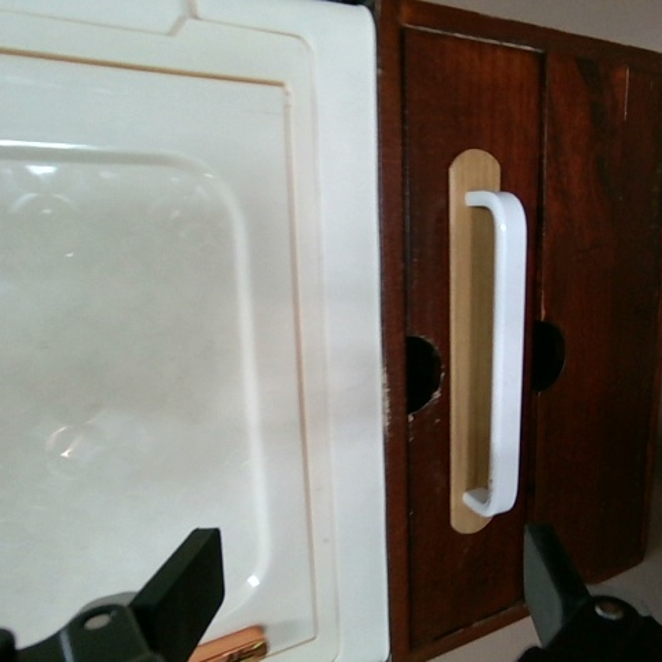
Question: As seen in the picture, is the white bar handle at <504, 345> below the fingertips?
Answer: No.

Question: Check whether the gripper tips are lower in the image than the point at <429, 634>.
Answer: No.

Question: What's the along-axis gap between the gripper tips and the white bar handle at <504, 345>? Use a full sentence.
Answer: For the fingertips to be even with the white bar handle at <504, 345>, the arm must advance 0.098m.

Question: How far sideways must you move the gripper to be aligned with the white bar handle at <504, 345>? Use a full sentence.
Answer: The lateral shift required before the jaws line up with the white bar handle at <504, 345> is 0.058m right.

